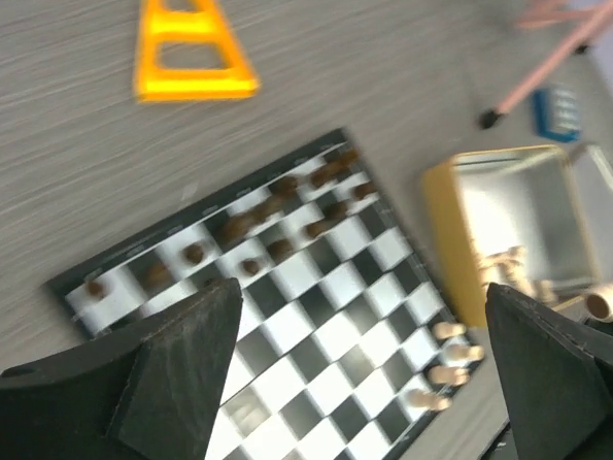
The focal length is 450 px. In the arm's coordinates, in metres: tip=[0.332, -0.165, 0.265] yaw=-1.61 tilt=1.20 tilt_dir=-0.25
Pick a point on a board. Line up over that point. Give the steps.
Board: at (346, 310)
Spot straight below the gripper: (219, 331)
Gap right in the image ~ 0.106 m
Gap up in the image ~ 0.020 m
Image right, in the arm's axes = (cos(yaw), sin(yaw)) = (cos(-1.61), sin(-1.61)) = (-0.039, -0.999)
Image up, in the arm's axes = (-sin(yaw), cos(yaw)) = (0.999, -0.039)
Move = gap right * image right + gap up * image up = 0.106 * (-0.039, -0.999) + 0.020 * (0.999, -0.039) = (0.016, -0.107) m
Target = tip + move = (0.332, -0.165) + (0.016, -0.107) = (0.348, -0.272) m
Length of the move = sqrt(0.016**2 + (-0.107)**2) = 0.108 m
Lined up already (within 0.02 m)? 0.108 >= 0.02, so no
